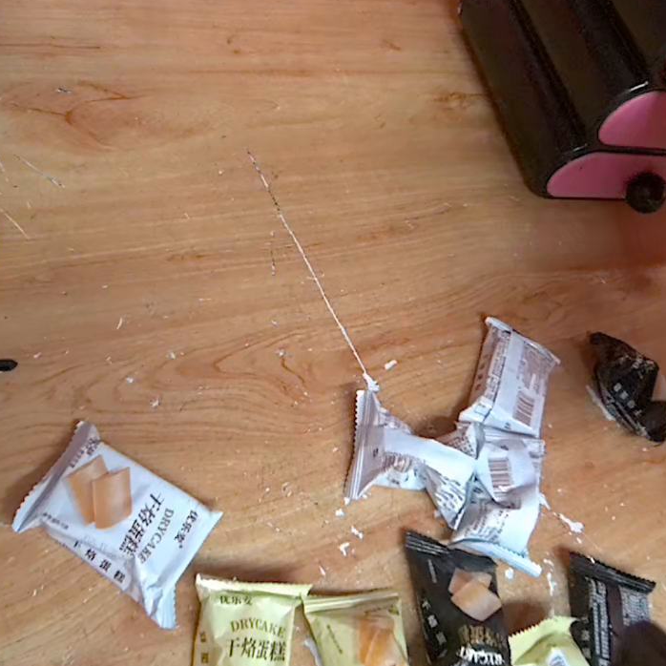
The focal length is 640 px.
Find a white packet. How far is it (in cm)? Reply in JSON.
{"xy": [111, 510], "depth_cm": 29.4}
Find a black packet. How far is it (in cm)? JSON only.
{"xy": [467, 646], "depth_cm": 30.4}
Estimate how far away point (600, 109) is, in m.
0.45
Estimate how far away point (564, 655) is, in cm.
33.3
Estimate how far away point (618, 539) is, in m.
0.39
